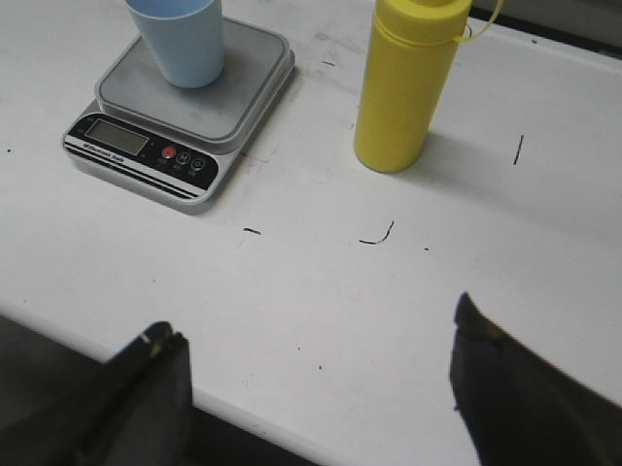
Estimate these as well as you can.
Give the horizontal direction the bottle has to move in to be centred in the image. left
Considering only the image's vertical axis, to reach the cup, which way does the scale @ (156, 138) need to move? up
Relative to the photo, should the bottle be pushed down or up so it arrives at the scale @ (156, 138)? down
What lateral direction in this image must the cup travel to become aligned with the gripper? right
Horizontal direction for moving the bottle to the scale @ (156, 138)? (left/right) left
